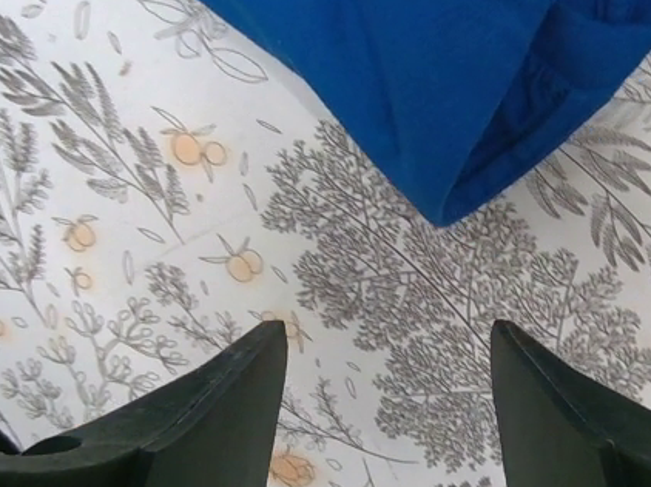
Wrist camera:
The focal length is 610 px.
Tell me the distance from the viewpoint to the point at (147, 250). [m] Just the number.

0.24

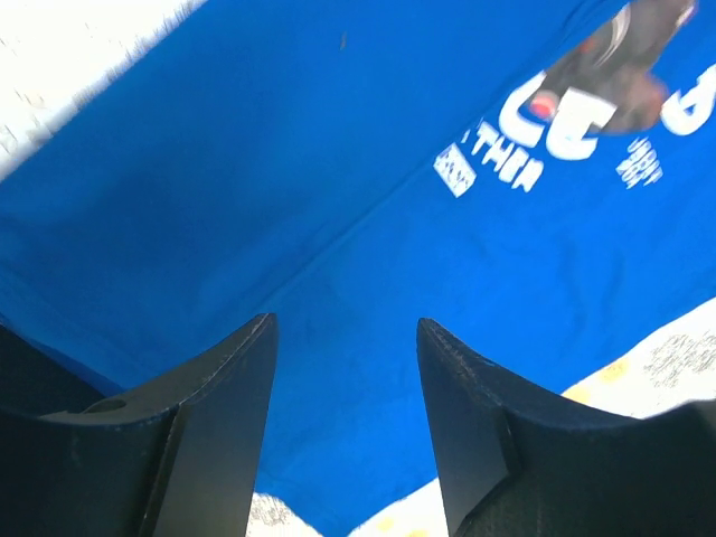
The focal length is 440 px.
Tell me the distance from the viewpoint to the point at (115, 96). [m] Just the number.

0.19

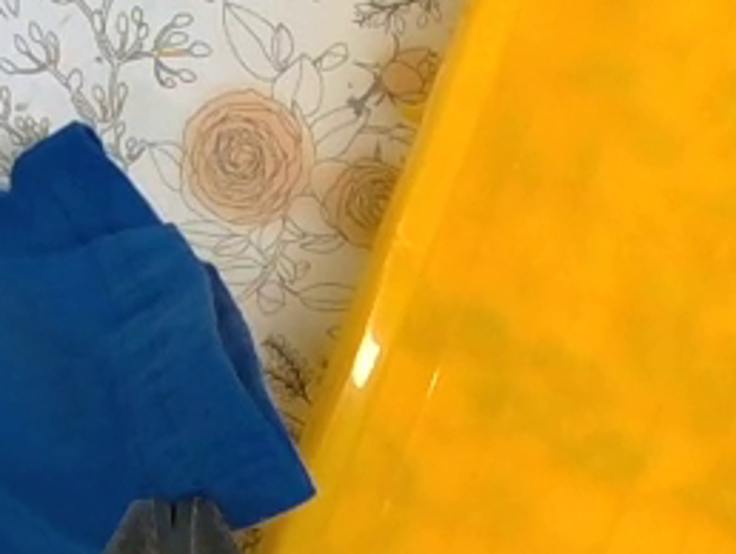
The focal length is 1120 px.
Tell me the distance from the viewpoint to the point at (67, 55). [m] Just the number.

0.32

